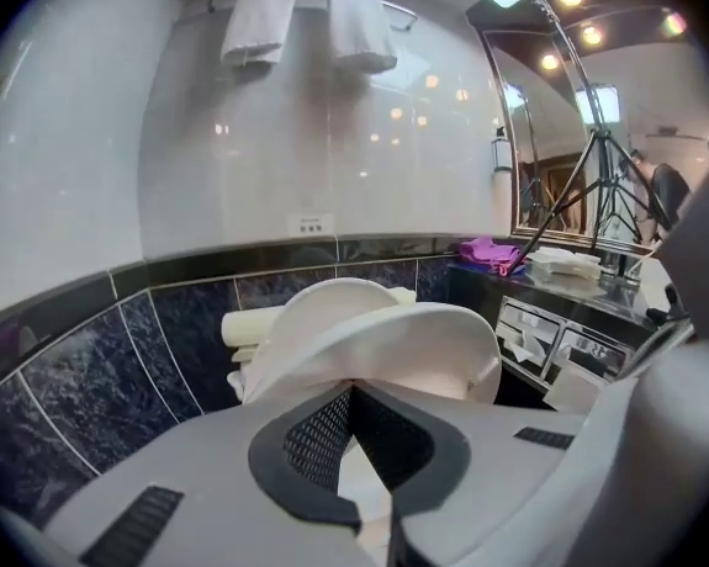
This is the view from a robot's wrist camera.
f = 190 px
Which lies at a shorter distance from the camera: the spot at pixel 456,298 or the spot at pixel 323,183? the spot at pixel 323,183
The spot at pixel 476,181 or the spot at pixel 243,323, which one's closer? the spot at pixel 243,323
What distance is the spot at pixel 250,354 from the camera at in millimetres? 312 millimeters
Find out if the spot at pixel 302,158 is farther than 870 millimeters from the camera no
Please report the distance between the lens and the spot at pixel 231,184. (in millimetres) 319 millimeters
